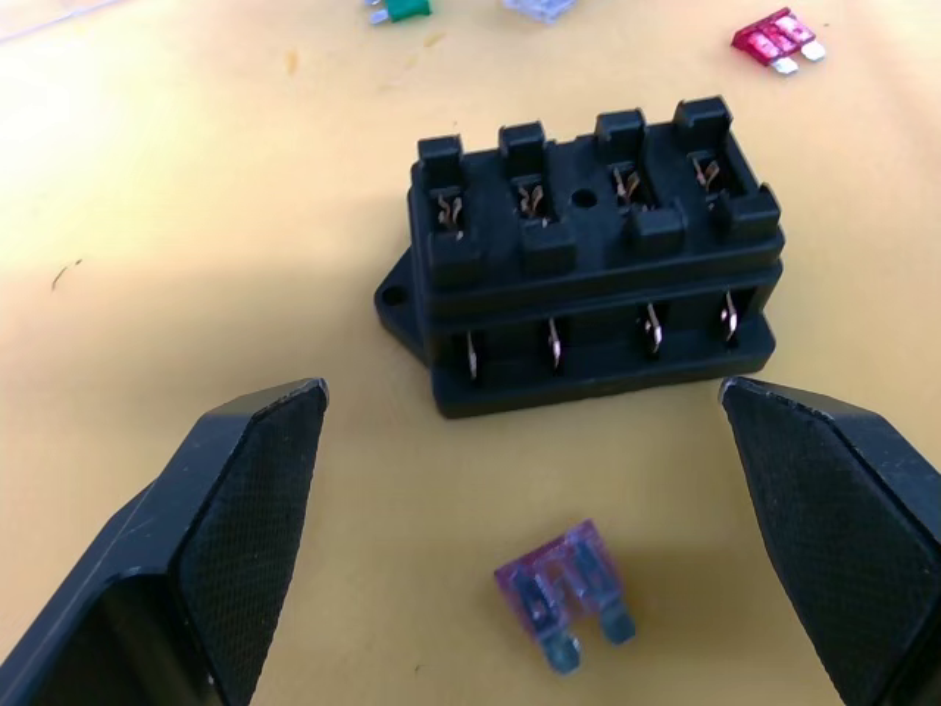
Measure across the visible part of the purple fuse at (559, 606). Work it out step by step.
True size ≈ 1.7 cm
Opposite edges: (523, 626), (616, 575)
Apparent size = √((616 - 523)² + (626 - 575)²) = 106 px
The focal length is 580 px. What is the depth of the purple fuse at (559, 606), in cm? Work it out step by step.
Depth = focal length × true size / apparent size = 580 × 1.7 / 106 = 9.3 cm
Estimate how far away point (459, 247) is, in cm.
9.6
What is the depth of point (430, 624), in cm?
9.8
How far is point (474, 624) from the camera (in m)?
0.098
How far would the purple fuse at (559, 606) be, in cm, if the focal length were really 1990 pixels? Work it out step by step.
Depth = focal length × true size / apparent size = 1990 × 1.7 / 106 = 31.9 cm
